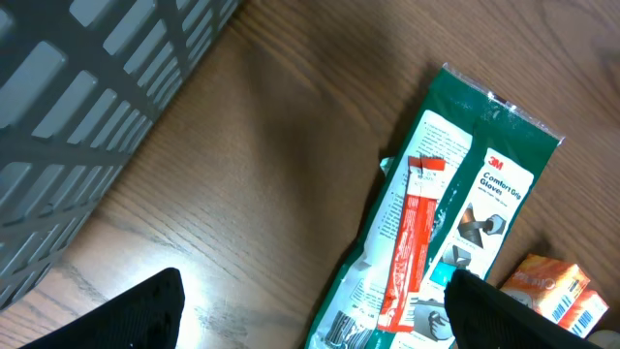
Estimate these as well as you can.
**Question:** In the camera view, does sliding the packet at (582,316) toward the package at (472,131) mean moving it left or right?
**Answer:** left

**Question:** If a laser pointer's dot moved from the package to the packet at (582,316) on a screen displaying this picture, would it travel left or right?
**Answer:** right

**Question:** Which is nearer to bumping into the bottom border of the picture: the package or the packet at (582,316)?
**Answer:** the packet

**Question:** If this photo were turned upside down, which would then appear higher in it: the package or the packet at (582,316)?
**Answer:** the packet

